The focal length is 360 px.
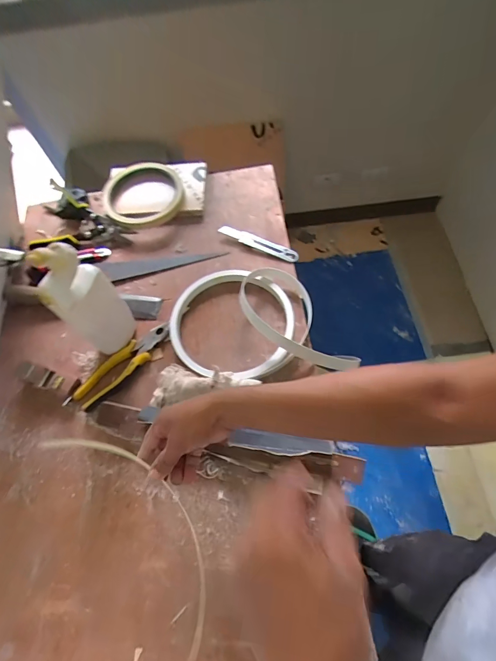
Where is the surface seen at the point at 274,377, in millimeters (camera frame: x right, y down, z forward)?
(45, 81, 628)

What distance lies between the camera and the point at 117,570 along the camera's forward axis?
0.541 meters

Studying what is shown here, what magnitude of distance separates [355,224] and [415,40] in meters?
1.288

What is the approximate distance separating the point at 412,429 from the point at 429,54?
53.1 cm

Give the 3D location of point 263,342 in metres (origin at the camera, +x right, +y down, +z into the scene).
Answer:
(0.029, 0.022, 0.660)

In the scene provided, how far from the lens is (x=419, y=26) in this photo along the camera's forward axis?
42.2cm

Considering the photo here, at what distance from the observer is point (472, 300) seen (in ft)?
4.865

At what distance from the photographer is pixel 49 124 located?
128.7 cm

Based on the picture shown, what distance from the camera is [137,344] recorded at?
67.9 cm

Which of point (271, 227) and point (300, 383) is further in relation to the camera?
point (271, 227)

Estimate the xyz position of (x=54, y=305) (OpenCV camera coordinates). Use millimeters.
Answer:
(-282, -36, 525)

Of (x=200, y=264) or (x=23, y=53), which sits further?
(x=23, y=53)

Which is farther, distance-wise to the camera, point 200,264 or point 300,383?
point 200,264

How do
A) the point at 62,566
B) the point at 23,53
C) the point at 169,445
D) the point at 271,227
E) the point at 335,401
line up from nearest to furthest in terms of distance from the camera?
1. the point at 335,401
2. the point at 169,445
3. the point at 62,566
4. the point at 271,227
5. the point at 23,53

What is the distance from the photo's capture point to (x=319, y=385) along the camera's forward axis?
1.305 feet

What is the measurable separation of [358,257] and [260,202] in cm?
91.8

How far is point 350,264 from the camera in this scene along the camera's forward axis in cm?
162.3

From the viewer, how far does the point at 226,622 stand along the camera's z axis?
0.501 m

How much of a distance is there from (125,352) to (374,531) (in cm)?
104.2

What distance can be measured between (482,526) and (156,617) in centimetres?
112.4

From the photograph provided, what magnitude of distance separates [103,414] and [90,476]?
103mm

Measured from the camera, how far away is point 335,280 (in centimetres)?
161.8

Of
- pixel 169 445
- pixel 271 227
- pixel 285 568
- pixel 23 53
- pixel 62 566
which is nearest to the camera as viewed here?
pixel 285 568
